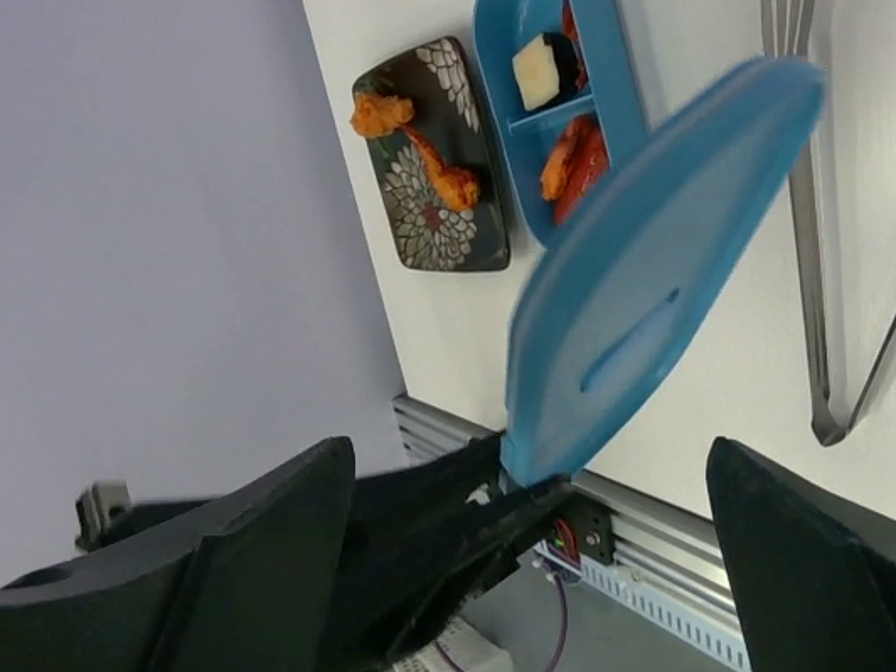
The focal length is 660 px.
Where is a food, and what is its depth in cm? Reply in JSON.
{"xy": [548, 64], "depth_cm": 43.7}
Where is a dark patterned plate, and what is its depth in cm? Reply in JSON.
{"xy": [438, 240], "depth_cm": 64.9}
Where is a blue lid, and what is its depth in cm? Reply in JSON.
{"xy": [674, 224], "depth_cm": 14.8}
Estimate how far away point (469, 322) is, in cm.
69.0
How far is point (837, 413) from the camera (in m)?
0.401
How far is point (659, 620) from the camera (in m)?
0.632
